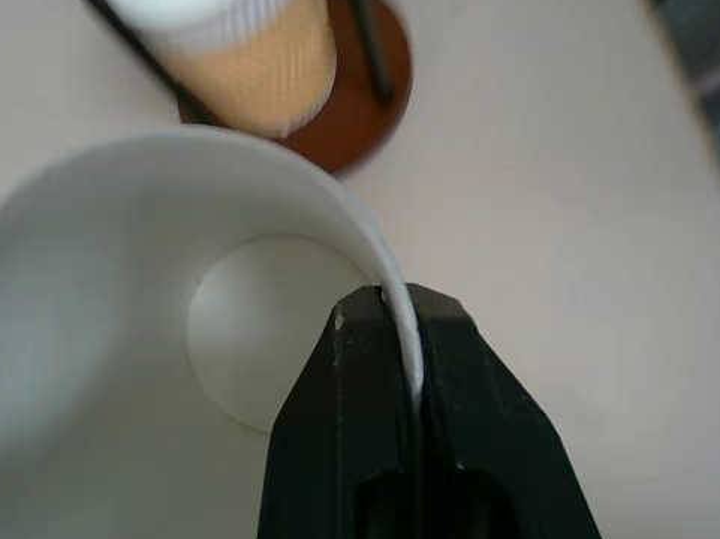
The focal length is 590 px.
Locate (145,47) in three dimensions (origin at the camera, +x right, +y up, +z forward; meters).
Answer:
(-0.061, 0.064, 0.163)

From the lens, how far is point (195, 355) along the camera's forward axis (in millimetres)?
147

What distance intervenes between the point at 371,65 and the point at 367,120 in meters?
0.03

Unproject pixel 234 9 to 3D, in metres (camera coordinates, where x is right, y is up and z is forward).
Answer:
(-0.034, 0.070, 0.155)

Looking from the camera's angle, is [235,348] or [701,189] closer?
[235,348]

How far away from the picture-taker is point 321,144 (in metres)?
0.23

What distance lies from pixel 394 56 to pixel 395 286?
18.2cm

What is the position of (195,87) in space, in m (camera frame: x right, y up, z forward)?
(-0.054, 0.059, 0.188)

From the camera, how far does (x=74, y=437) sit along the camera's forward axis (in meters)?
0.11

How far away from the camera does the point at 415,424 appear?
6.8 centimetres

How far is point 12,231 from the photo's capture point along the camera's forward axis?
0.278 feet

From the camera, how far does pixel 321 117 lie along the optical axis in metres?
0.23

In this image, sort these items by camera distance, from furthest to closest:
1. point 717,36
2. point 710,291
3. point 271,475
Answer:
point 717,36 → point 710,291 → point 271,475

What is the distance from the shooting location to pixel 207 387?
0.15 m

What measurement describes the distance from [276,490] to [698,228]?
0.21 m

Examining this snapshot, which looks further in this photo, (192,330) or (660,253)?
(660,253)

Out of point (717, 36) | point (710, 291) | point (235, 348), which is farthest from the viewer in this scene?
point (717, 36)

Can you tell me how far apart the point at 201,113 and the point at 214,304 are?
8.6 cm

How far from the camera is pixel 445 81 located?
24.3 centimetres

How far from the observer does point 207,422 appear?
13.8 centimetres

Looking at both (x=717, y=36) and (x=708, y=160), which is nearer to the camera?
(x=708, y=160)
